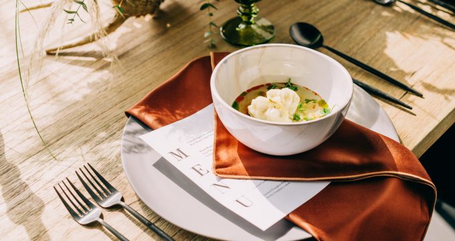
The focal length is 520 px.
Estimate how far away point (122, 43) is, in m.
0.742
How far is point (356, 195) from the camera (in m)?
0.483
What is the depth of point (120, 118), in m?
0.617
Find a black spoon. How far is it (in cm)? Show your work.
Location: (317, 41)
Edge pixels: (290, 26), (421, 96)
Apparent span = √((421 - 290)² + (96 - 26)²) = 149 px
Physical span ≈ 20.4 cm
Distance = focal length · physical span / apparent span = 520 · 20.4 / 149 = 71.2 cm
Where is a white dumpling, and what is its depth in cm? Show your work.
Location: (268, 109)
Edge pixels: (249, 105), (288, 114)
Apparent span = √((288 - 249)² + (114 - 105)²) = 40 px
Physical span ≈ 3.9 cm
Distance = focal length · physical span / apparent span = 520 · 3.9 / 40 = 50.7 cm
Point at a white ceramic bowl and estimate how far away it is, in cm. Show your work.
Location: (273, 71)
Edge pixels: (211, 90), (350, 98)
Apparent span = √((350 - 211)² + (98 - 90)²) = 139 px
Physical span ≈ 14.7 cm
Distance = focal length · physical span / apparent span = 520 · 14.7 / 139 = 55.0 cm
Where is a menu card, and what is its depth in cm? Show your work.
Location: (226, 192)
Edge pixels: (152, 130), (290, 211)
Apparent span = √((290 - 152)² + (211 - 130)²) = 160 px
Physical span ≈ 15.3 cm
Distance = focal length · physical span / apparent span = 520 · 15.3 / 160 = 49.7 cm
